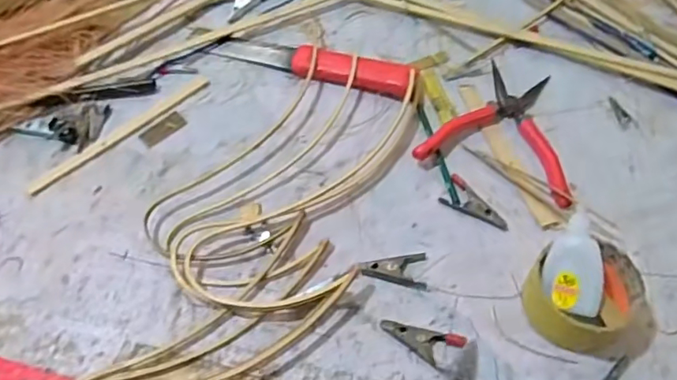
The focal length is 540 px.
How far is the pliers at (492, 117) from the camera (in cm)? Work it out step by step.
Edge pixels: (412, 152), (571, 199)
Actual size across the line of sight: about 16.9 cm
Apparent size = sqrt((571 - 412)^2 + (199 - 152)^2) = 166 px
Depth = focal length * actual size / apparent size = 540 * 16.9 / 166 = 55.0 cm
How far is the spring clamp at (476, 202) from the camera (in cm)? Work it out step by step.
Edge pixels: (447, 199), (504, 230)
Actual size across the line of sight: about 6.0 cm
Apparent size = sqrt((504 - 447)^2 + (230 - 199)^2) = 65 px
Depth = focal length * actual size / apparent size = 540 * 6.0 / 65 = 49.8 cm
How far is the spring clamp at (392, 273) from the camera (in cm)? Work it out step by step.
Edge pixels: (364, 262), (424, 260)
Actual size across the line of sight: about 5.2 cm
Apparent size = sqrt((424 - 364)^2 + (262 - 260)^2) = 60 px
Depth = focal length * actual size / apparent size = 540 * 5.2 / 60 = 46.8 cm
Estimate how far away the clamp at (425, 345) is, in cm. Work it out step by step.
Edge pixels: (379, 325), (467, 343)
Actual size across the line of sight: about 7.1 cm
Apparent size = sqrt((467 - 379)^2 + (343 - 325)^2) = 90 px
Depth = focal length * actual size / apparent size = 540 * 7.1 / 90 = 42.6 cm
